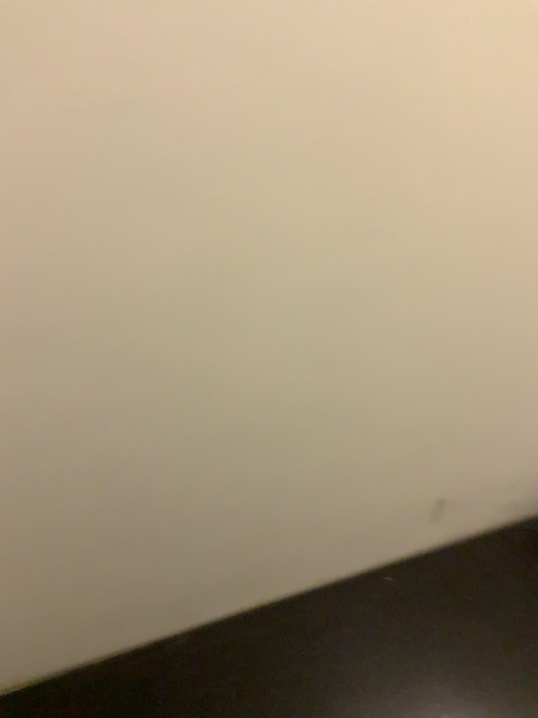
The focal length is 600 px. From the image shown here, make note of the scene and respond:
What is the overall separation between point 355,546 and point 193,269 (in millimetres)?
764

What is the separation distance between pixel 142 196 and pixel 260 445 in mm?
437

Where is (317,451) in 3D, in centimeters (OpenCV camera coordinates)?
(8, 16, 94)

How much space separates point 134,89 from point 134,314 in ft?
0.79

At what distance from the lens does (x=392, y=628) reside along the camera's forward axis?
1165 millimetres

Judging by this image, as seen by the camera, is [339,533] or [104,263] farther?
[339,533]

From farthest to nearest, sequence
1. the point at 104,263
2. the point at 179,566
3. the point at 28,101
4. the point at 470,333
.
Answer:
the point at 179,566, the point at 470,333, the point at 104,263, the point at 28,101

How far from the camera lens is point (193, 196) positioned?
0.60 meters

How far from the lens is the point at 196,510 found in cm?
95

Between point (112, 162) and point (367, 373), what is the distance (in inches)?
18.0

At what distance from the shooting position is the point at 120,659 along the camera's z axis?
1.17 meters

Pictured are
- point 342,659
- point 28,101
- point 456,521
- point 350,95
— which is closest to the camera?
point 28,101

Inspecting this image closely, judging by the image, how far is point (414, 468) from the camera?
1061 mm

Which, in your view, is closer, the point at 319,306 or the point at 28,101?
the point at 28,101

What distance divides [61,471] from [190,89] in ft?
1.70

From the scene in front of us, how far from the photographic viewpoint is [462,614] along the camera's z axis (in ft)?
3.85

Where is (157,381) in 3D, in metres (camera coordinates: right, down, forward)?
(-0.14, 0.04, 0.75)

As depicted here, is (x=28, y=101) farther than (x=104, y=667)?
No

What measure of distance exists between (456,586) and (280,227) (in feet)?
2.97

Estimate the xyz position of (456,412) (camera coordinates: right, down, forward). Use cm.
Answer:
(31, 10, 99)

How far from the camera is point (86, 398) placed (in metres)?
0.73

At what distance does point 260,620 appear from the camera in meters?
1.20

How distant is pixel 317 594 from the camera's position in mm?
1228
